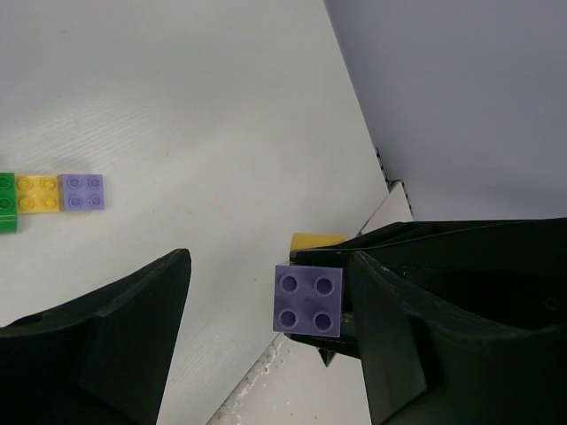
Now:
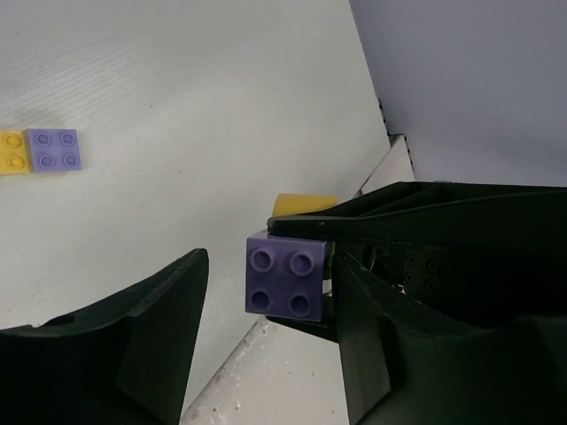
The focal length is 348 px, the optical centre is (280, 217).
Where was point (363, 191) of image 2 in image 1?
[363, 232]
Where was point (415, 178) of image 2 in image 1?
[413, 219]
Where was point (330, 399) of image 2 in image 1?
out of view
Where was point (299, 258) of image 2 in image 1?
moved
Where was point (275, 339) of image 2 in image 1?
[276, 378]
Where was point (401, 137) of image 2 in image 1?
[399, 183]
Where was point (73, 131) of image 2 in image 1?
[100, 176]
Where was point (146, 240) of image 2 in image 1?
hidden
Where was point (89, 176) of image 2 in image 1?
[110, 215]
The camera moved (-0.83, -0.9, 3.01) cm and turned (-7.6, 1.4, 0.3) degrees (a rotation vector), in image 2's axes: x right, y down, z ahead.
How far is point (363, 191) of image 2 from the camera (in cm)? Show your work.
Same point in image 1: (363, 232)
Lens distortion: small
With the camera's turn undone = (363, 232) rotated by (7.6, -1.4, -0.3) degrees = (354, 185)
Parallax in x = 354 - 363 = -9 px, too small to triangulate
Estimated depth ~ 60.8 cm
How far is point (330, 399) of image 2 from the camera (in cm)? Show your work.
Same point in image 1: out of view, so can't triangulate
Estimated depth ~ 60.3 cm
